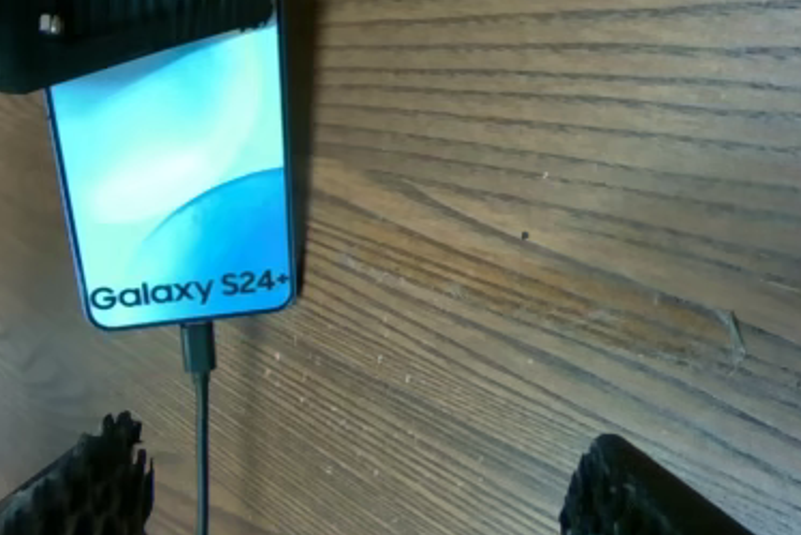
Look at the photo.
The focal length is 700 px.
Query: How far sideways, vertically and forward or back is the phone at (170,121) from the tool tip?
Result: 69 millimetres left, 3 millimetres up and 149 millimetres forward from the fingertips.
